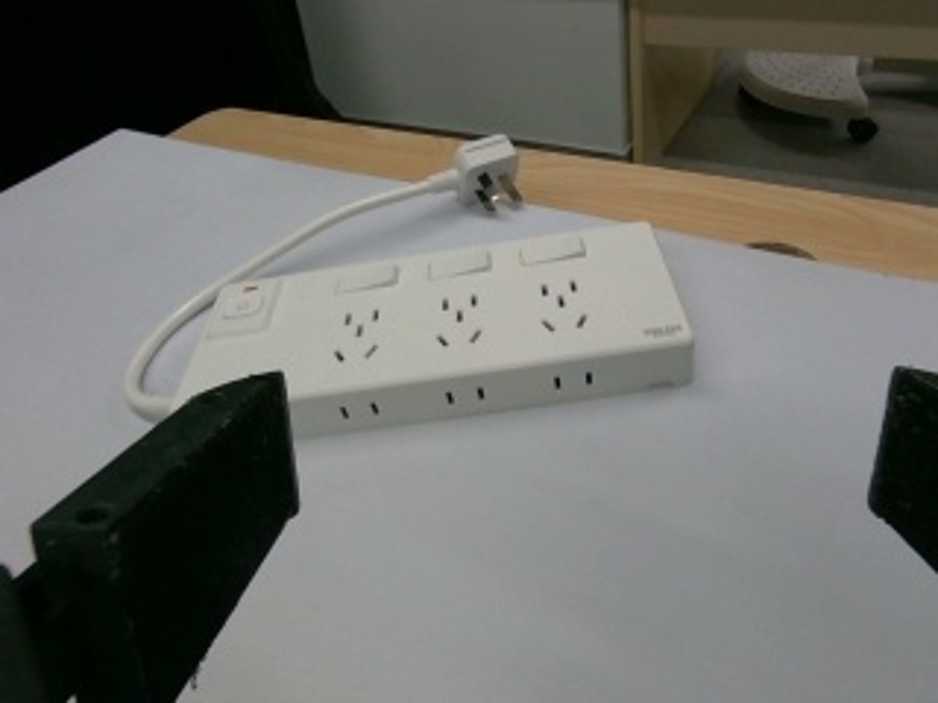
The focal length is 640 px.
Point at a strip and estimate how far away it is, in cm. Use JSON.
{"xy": [455, 344], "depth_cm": 25.9}
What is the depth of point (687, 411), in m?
0.250
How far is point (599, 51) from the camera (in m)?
1.356
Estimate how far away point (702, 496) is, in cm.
22.2
